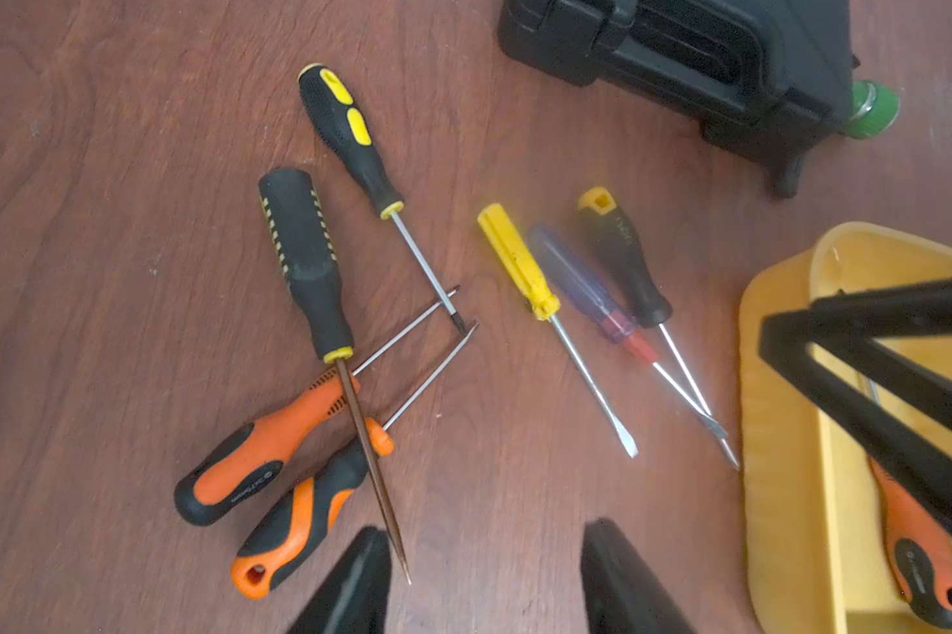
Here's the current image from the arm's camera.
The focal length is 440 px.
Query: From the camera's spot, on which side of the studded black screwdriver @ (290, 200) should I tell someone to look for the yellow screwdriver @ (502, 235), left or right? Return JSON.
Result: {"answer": "right"}
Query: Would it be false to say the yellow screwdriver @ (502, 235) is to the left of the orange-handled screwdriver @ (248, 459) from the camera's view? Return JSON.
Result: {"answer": "yes"}
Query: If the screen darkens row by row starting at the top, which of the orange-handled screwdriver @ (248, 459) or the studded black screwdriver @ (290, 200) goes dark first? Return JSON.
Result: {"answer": "the studded black screwdriver"}
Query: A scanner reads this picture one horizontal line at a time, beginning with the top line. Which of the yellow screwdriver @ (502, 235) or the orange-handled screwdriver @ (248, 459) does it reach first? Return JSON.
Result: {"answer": "the yellow screwdriver"}
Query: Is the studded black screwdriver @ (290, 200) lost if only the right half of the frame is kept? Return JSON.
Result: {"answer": "yes"}
